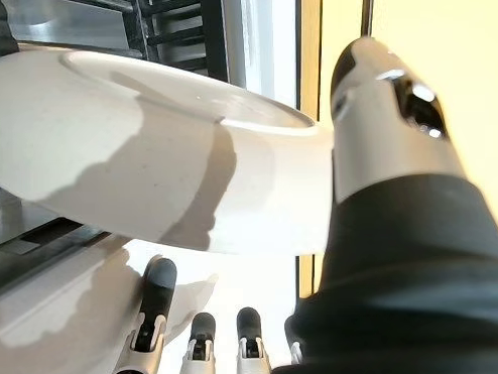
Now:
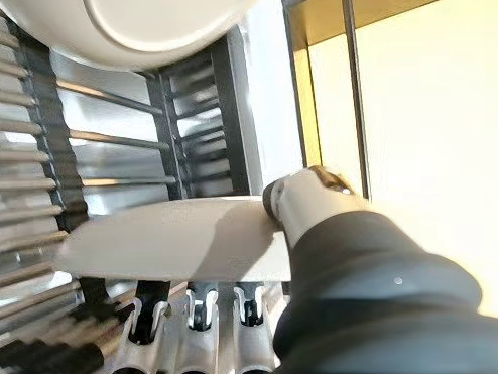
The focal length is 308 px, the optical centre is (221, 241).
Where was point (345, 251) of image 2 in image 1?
on the gripper
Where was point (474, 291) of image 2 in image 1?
on the gripper
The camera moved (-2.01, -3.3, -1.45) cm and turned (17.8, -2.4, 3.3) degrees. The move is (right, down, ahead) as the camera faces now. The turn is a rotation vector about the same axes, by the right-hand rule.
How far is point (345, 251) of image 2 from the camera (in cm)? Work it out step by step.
Same point in image 1: it moves with the camera, so can't triangulate
Depth by eye ≈ 5.5 cm
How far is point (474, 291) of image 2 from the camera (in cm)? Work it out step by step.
Same point in image 1: it moves with the camera, so can't triangulate
Depth by eye ≈ 4.9 cm
